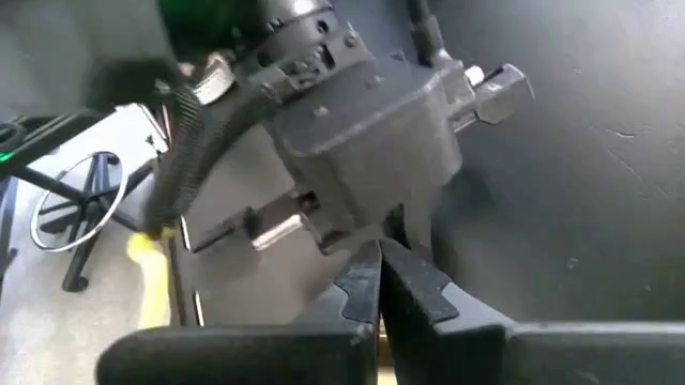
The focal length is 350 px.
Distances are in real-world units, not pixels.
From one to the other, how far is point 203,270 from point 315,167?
21.4 centimetres

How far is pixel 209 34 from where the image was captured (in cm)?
11.9

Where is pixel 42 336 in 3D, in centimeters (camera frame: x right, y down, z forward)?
(-122.4, 57.3, 138.4)

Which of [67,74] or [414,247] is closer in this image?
[67,74]

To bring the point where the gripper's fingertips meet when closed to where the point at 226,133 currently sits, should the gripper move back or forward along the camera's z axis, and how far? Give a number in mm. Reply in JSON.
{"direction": "forward", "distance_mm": 27}

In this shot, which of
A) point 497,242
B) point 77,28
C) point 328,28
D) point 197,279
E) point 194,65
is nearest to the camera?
point 77,28

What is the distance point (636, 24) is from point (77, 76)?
355 mm

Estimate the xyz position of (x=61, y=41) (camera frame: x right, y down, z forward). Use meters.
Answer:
(-0.072, -0.038, 0.087)

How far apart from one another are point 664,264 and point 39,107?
0.286m

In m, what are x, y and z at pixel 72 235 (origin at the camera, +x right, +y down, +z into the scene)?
(-1.140, 0.175, 1.428)

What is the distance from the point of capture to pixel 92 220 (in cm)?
143.9

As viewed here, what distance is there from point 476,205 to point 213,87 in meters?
0.184

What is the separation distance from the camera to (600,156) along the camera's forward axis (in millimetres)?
228

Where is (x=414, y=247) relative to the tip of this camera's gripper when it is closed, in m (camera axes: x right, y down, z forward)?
(0.025, 0.010, 0.075)

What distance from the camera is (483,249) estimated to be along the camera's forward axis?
0.224 metres

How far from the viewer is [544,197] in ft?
0.746

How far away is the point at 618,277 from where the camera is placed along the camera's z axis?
0.194 meters

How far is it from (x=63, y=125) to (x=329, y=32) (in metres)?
0.420

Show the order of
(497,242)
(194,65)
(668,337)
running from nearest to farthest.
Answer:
(668,337), (194,65), (497,242)

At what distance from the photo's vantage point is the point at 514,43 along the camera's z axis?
11.47 inches

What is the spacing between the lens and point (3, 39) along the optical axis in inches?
3.62

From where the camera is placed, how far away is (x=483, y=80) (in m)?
0.179

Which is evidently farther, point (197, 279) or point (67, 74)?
point (197, 279)

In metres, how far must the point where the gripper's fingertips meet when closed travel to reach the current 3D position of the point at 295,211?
0.076

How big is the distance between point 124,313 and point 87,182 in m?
0.601

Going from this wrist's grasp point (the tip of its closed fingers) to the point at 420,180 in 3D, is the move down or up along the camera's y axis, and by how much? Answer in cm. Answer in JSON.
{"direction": "up", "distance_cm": 2.3}
